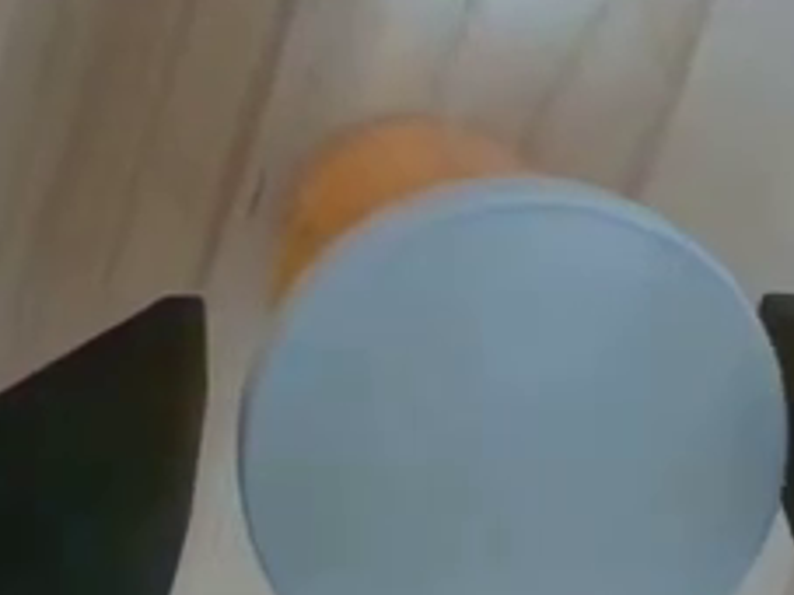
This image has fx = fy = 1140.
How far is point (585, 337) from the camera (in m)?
0.09
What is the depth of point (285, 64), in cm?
15.0
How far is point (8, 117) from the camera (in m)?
0.15
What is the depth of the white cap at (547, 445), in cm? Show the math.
Actual span ≈ 4.4 cm
Edge pixels: (241, 427), (783, 459)
Span in the image = sqrt((783 - 241)^2 + (459 - 427)^2) = 543 px
Depth = focal length * actual span / span in the image = 1140 * 4.4 / 543 = 9.2 cm
